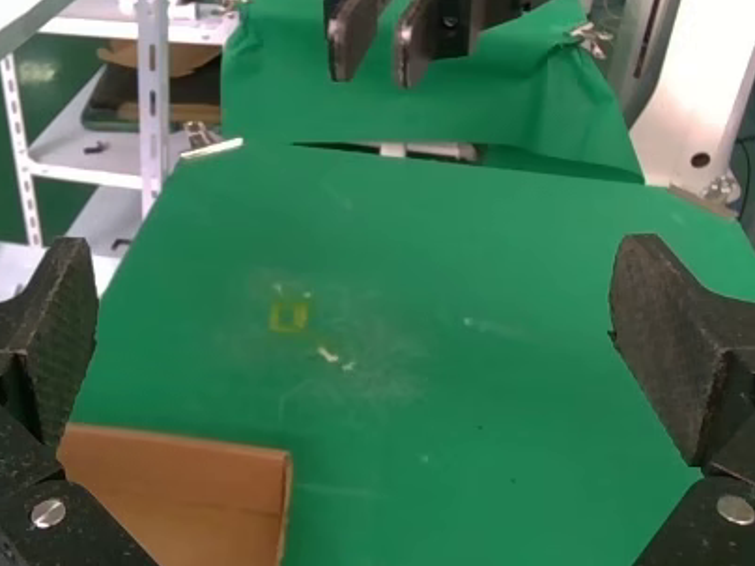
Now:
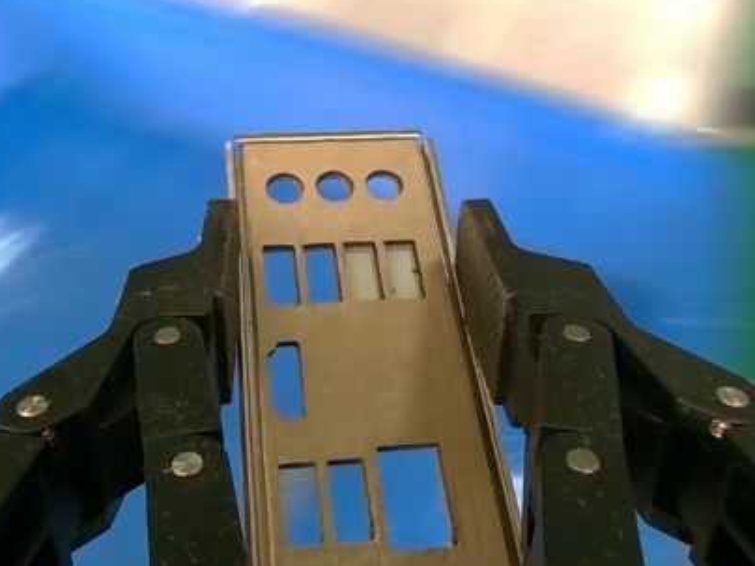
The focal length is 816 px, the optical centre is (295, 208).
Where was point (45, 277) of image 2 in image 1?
out of view
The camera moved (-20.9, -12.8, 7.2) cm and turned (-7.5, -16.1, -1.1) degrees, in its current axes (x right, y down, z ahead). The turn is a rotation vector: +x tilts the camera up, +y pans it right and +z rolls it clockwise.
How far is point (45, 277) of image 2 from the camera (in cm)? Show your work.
Same point in image 1: out of view, so can't triangulate
Estimated depth ≈ 35.8 cm
